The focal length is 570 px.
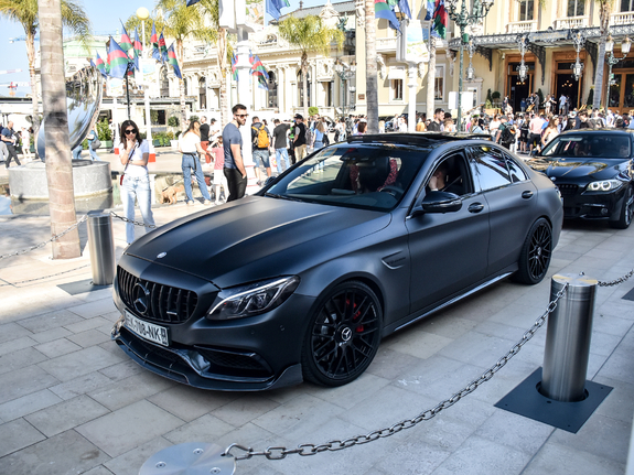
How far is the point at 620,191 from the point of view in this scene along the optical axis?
8.97 meters

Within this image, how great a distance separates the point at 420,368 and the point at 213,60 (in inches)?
2663

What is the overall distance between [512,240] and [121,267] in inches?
146

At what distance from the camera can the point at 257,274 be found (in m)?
3.57

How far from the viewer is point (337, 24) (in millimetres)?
52490

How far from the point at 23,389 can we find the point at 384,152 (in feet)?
11.2

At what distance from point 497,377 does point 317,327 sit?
1502mm

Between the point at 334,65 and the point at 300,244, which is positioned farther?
the point at 334,65

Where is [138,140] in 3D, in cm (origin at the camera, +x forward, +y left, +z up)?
(760, 238, 129)

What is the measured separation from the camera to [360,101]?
48.7 m

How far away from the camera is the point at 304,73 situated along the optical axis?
4864 centimetres

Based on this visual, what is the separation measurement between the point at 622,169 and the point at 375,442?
25.4 ft

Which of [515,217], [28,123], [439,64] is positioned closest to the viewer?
[515,217]

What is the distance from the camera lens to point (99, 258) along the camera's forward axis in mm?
6407

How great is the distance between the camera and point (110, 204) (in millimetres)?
13573

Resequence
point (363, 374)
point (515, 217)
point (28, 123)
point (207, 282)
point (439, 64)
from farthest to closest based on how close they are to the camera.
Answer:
point (439, 64), point (28, 123), point (515, 217), point (363, 374), point (207, 282)

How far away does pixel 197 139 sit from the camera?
477 inches

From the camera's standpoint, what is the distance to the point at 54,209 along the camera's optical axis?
7.47 m

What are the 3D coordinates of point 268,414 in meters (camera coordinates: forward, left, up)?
(3.70, 0.32, -1.16)

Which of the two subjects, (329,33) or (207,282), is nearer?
(207,282)

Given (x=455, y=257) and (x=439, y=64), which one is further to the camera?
(x=439, y=64)

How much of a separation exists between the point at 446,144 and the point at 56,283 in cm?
466

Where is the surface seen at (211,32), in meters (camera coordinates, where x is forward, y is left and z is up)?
(35.56, 6.62, 12.83)
